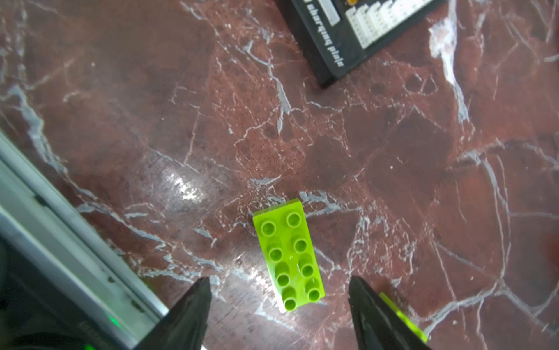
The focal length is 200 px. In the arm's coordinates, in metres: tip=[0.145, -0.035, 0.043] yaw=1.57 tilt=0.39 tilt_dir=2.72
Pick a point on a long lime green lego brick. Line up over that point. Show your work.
Long lime green lego brick: at (289, 254)
Where the gripper would land: (272, 258)
Gap right in the picture ≈ 0.012 m
Gap up in the picture ≈ 0.000 m
Picture right, in the arm's axes = (cos(yaw), sin(yaw)) = (cos(1.57), sin(1.57)) = (0.001, 1.000)
Picture up, in the arm's axes = (-sin(yaw), cos(yaw)) = (-1.000, 0.001)
Move = gap right × picture right + gap up × picture up = 0.012 × (0.001, 1.000) + 0.000 × (-1.000, 0.001) = (0.000, 0.012) m
Target = tip + move = (0.145, -0.035) + (0.000, 0.012) = (0.145, -0.023) m
Length of the move = √(0.000² + 0.012²) = 0.012 m
Lined up before moving (within 0.02 m)? 0.012 < 0.02, so yes
